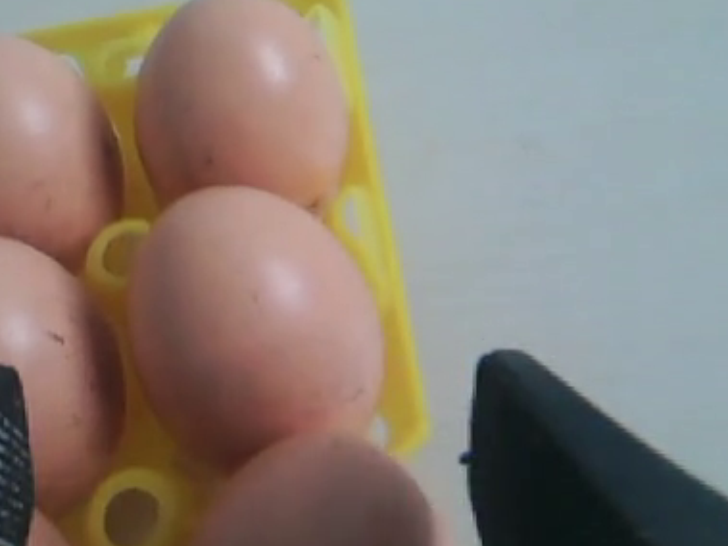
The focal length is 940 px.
Query: What is the brown egg @ column 252, row 316's position relative to the fingertips, in the tool frame (centimetres)?
Result: 0.1 centimeters to the right, 0.2 centimeters up and 2.6 centimeters forward
Query: where's the yellow tray @ column 108, row 49 from the tool tip, lateral vertical and depth
Use centimetres.
Result: 2.8 centimeters to the left, 2.5 centimeters up and 10.3 centimeters forward
